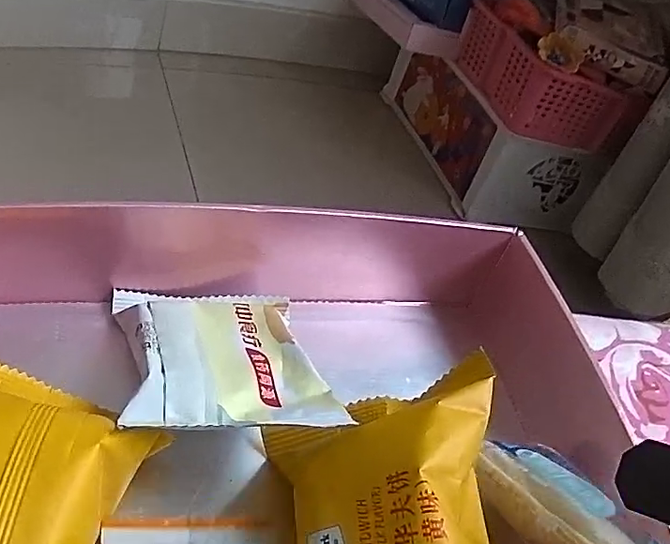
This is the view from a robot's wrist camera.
shallow pink box position in the image:
178,249
the spot at pixel 234,28 depth (from camera):
104.8cm
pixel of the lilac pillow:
Not in the image
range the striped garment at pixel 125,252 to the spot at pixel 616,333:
Not found
